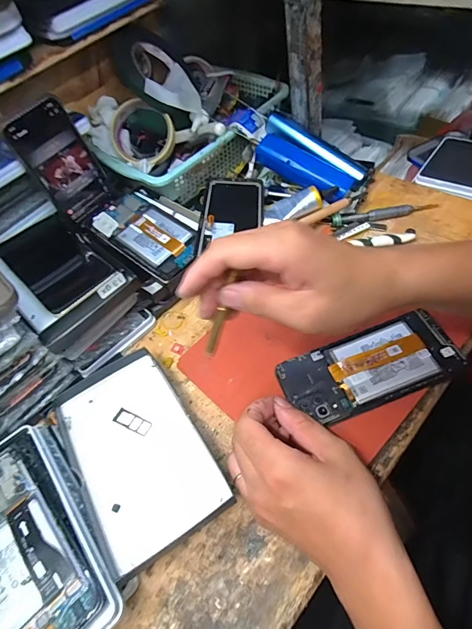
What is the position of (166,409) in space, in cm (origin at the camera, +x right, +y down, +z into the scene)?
(-6.5, 8.8, 36.4)

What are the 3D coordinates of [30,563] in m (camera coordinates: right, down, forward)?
(-0.148, 0.180, 0.280)

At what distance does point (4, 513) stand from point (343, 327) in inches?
11.78

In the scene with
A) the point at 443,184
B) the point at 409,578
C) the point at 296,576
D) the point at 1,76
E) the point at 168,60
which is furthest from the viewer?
the point at 168,60

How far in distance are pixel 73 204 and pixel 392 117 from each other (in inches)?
24.38

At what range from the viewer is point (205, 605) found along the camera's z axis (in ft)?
0.939

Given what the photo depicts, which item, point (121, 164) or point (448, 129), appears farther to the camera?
point (448, 129)

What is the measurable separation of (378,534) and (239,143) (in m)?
0.492

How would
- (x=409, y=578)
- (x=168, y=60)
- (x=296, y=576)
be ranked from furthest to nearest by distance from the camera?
(x=168, y=60) > (x=296, y=576) > (x=409, y=578)

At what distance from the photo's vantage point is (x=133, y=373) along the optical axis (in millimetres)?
392

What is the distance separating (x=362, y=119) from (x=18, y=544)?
0.844m

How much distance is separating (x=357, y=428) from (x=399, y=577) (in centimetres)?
11.6

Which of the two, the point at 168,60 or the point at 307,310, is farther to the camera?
the point at 168,60

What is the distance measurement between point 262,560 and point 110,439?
164 millimetres

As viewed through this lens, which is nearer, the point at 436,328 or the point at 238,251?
the point at 238,251

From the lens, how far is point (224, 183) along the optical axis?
514 mm

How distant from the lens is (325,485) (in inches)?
10.10

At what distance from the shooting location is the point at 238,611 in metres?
0.281

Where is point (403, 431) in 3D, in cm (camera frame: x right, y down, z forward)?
(14.3, 10.0, 33.2)

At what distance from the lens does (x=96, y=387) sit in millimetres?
393

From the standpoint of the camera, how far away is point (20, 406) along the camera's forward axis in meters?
0.380

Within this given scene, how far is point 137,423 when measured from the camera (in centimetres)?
36.1

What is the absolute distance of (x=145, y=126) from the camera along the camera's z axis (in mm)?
577
